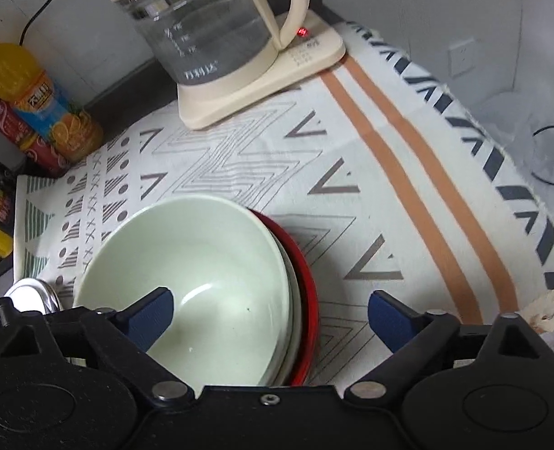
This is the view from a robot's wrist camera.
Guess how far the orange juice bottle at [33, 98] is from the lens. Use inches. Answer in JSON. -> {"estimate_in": 14.4}
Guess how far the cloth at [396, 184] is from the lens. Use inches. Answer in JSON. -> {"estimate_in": 10.5}
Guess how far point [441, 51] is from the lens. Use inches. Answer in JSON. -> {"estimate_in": 24.4}
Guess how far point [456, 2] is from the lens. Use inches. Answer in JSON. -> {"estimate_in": 20.5}
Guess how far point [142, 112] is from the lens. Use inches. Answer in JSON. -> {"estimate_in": 18.3}
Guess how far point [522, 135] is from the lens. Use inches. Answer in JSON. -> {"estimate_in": 26.6}
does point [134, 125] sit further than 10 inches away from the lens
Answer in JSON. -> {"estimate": true}
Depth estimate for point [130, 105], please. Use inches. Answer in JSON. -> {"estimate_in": 19.1}
